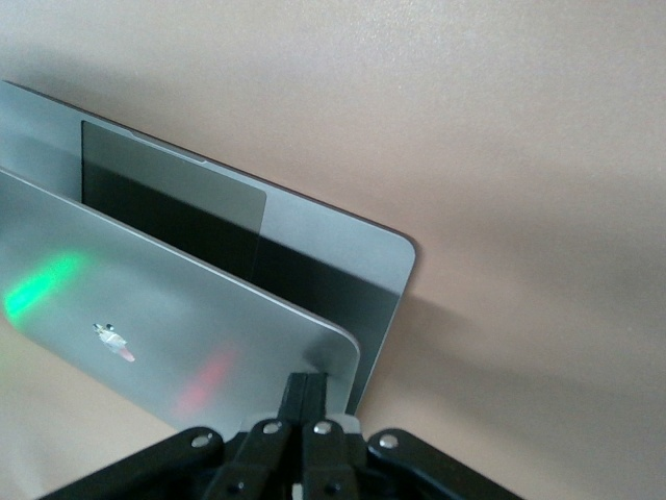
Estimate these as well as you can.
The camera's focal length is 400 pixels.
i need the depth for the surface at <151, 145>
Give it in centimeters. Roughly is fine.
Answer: 24 cm
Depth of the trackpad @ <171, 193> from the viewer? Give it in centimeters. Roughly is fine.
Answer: 24 cm
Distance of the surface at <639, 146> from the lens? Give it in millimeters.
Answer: 156 mm
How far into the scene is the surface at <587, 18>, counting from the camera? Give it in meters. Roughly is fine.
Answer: 0.15 m
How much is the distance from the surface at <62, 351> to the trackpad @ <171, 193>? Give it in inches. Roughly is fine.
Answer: 5 in
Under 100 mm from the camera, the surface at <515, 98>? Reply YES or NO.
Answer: NO
